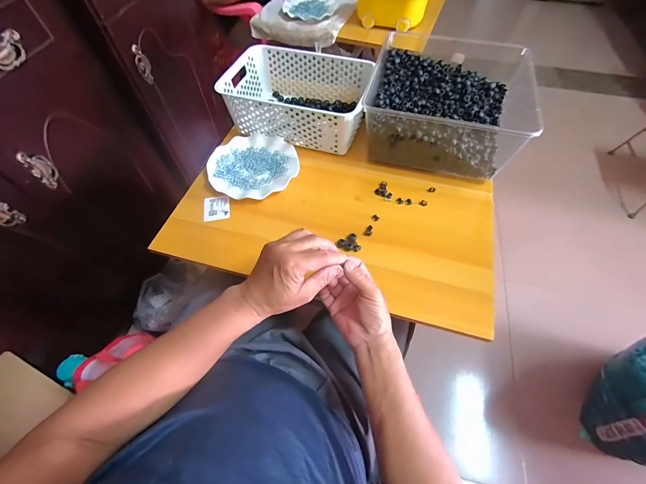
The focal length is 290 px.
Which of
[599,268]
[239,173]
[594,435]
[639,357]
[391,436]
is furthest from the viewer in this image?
[599,268]

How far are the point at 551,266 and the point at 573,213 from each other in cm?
26.2

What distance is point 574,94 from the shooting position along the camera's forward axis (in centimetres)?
152.7

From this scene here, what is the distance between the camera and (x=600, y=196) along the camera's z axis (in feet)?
4.234

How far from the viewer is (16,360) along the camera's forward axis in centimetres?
57.5

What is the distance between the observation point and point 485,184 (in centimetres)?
59.6

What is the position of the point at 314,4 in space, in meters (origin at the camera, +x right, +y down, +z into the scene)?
(-0.029, -0.822, 1.017)

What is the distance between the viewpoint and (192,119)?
988 mm

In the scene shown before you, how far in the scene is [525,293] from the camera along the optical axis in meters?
1.031

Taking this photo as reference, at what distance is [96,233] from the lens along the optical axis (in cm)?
80.9

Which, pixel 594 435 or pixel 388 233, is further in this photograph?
pixel 594 435

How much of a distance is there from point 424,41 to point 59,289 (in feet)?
4.300

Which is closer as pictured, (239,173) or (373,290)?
(373,290)

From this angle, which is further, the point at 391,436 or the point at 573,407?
the point at 573,407

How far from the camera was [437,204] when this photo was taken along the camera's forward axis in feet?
1.893

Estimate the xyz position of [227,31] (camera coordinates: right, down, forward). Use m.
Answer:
(-0.403, -0.885, 1.238)

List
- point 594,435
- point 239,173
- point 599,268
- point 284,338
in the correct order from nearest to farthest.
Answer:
point 284,338 < point 239,173 < point 594,435 < point 599,268

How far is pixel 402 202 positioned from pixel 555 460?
85.8cm

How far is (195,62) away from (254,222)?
0.719 meters

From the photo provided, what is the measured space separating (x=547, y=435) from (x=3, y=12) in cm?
152.5

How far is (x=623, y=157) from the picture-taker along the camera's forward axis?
1.284 m

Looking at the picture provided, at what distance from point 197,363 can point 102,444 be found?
105mm

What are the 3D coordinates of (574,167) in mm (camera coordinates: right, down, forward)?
(1218, -362, 1429)
